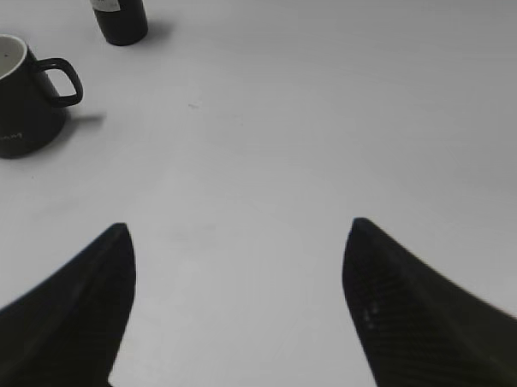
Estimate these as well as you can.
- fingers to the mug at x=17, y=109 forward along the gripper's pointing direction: 0.278m.
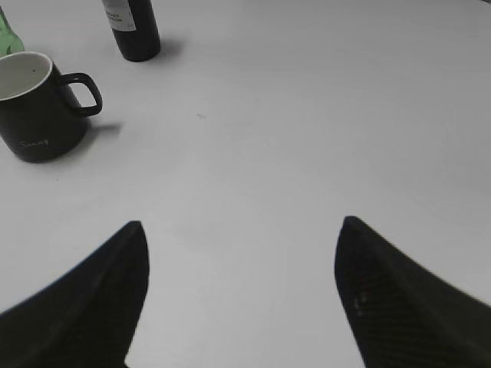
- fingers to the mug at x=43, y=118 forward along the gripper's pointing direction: 0.278m.
